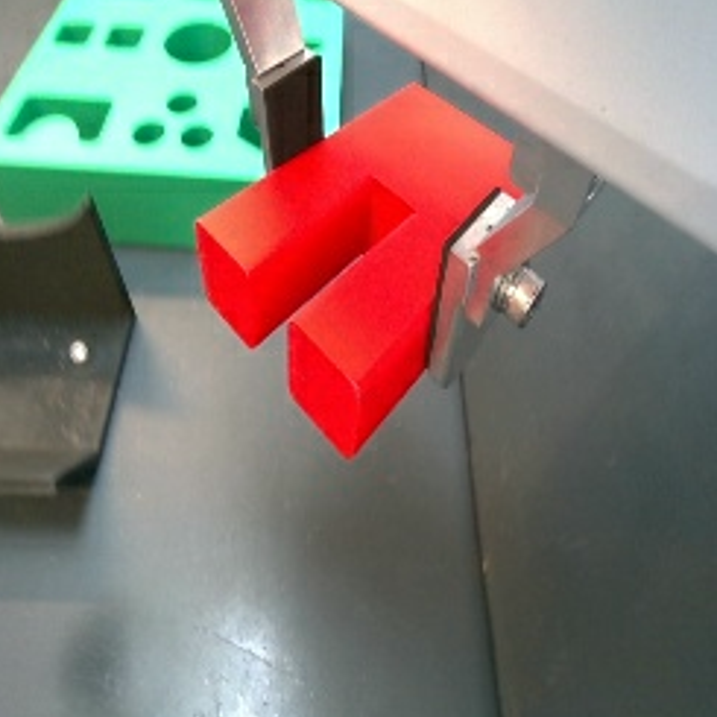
### does the fixture at x=39, y=364 sit further than 11 centimetres away from the lens
Yes.

### Estimate the camera's range to pixel x=601, y=472. Give it in cm. Roughly is fine. Write numbers in words.
Twenty centimetres.

### Where along the depth axis is pixel x=159, y=54, counting from the camera (cm)? Roughly is fine. Write numbers in words.
Thirty-four centimetres.

### Give me the depth of pixel x=580, y=393. Give it in cm. Roughly is fine. Write numbers in words.
Twenty-two centimetres.

### Verify: pixel x=507, y=689 has smaller depth from the camera than pixel x=106, y=314.
Yes.

### Which is at less depth: pixel x=241, y=229 or pixel x=144, y=595?
Pixel x=241, y=229.

